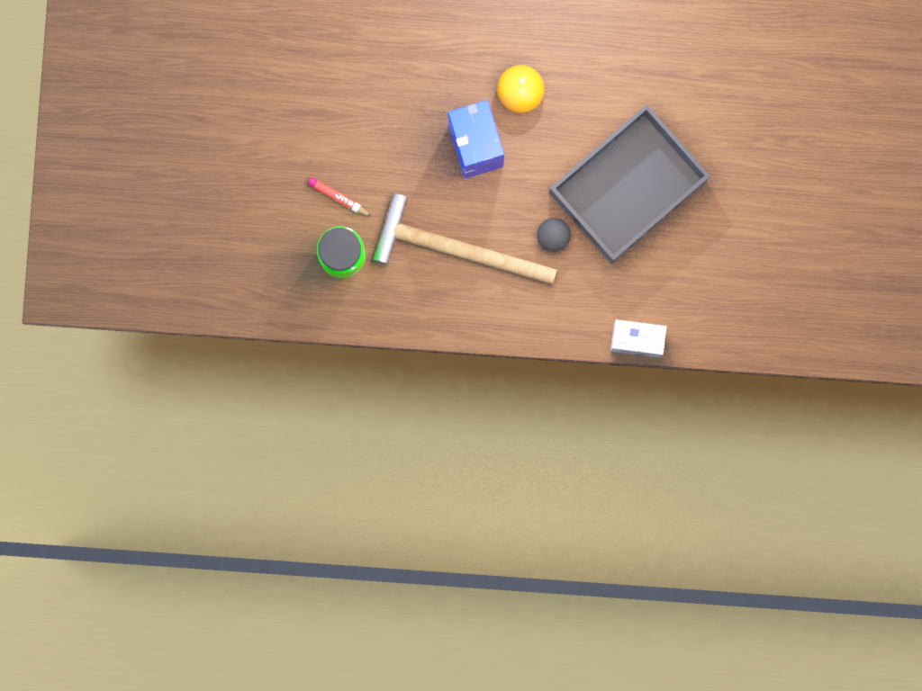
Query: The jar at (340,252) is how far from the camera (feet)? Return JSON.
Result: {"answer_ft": 17.3}
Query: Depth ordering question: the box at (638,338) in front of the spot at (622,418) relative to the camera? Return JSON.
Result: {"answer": true}
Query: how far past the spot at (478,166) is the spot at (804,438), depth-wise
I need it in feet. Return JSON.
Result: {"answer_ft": 2.8}
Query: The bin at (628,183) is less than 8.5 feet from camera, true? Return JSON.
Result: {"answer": false}
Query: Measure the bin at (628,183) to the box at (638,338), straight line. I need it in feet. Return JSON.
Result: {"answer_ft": 0.9}
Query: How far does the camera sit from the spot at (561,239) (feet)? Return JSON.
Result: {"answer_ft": 17.5}
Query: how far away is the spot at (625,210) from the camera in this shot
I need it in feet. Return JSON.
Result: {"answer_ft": 17.7}
